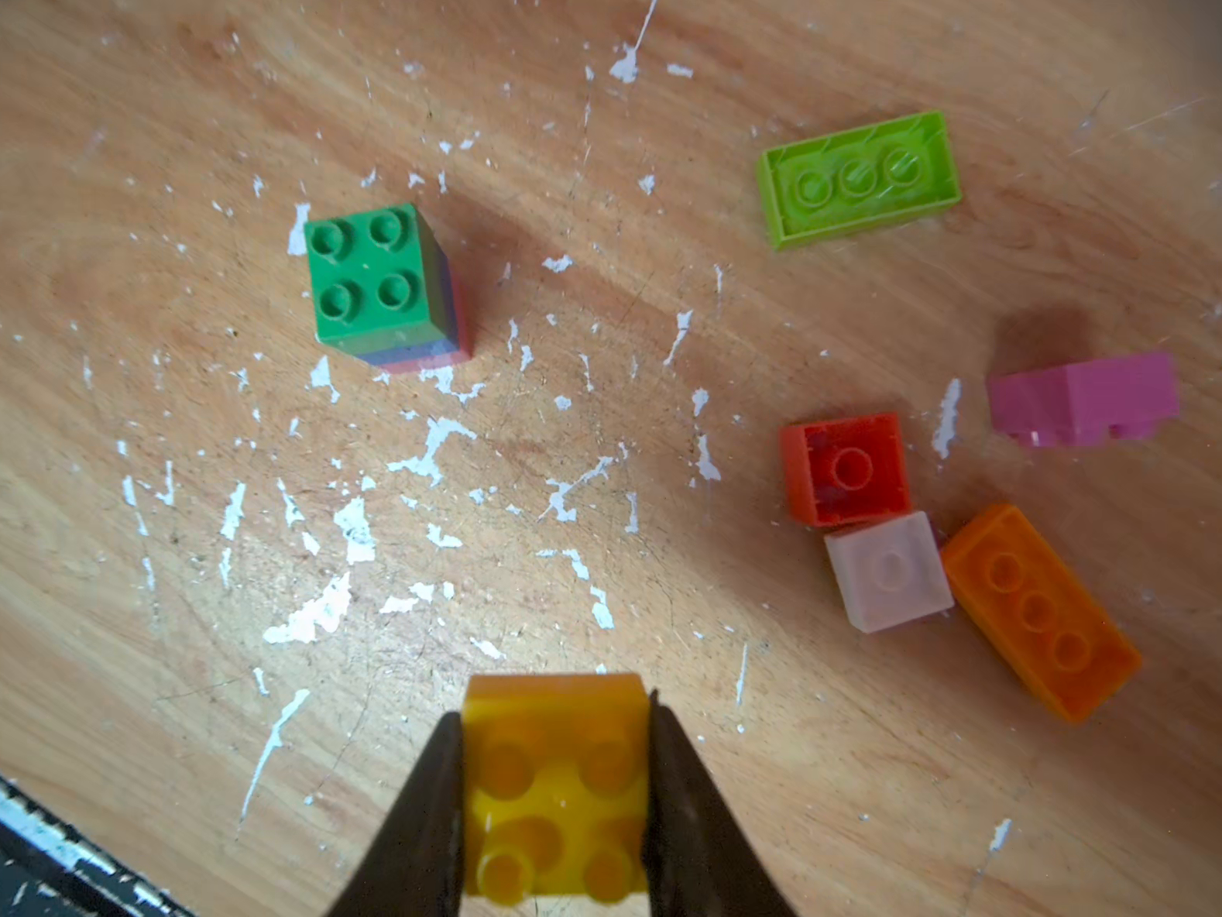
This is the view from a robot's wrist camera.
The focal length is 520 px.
Along its longest axis, the green brick near [859, 179] measures 7 cm.
A gripper closing on the green brick near [859, 179] needs an opening of about 3 cm.
Of the yellow brick near [554, 731] and the green brick near [859, 179], the one nearer the lens is the yellow brick.
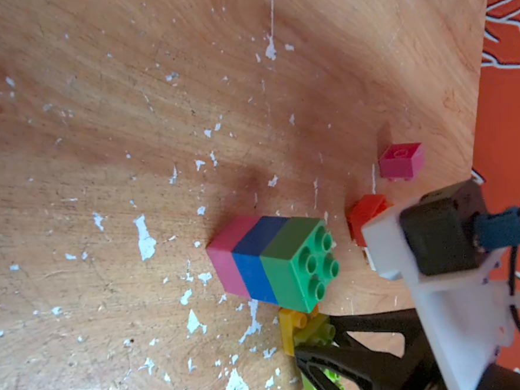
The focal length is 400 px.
Of the green brick near [300, 265] and the small pink brick near [402, 159], the one nearer the lens is the green brick.
